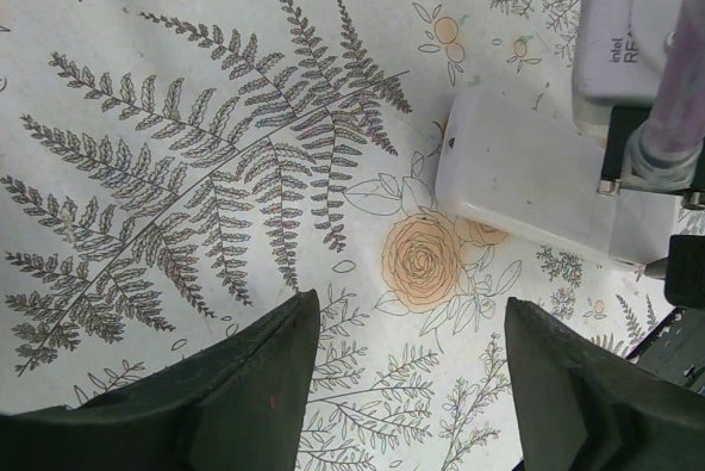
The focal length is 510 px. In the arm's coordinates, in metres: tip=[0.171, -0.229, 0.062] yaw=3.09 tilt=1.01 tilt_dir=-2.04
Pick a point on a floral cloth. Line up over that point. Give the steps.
Floral cloth: at (181, 110)
Where the gripper would land: (337, 298)
Gap right in the picture ≈ -0.055 m
Gap up in the picture ≈ 0.063 m
Picture right, in the arm's axes = (cos(yaw), sin(yaw)) = (cos(3.09), sin(3.09)) = (-0.999, 0.052)
Picture up, in the arm's axes = (-sin(yaw), cos(yaw)) = (-0.052, -0.999)
Move = gap right × picture right + gap up × picture up = -0.055 × (-0.999, 0.052) + 0.063 × (-0.052, -0.999) = (0.052, -0.066) m
Goal = tip + move = (0.171, -0.229) + (0.052, -0.066) = (0.223, -0.295) m
Length of the move = √(0.052² + (-0.066)²) = 0.084 m
Lined up already (within 0.02 m)? 0.084 ≥ 0.02, so no
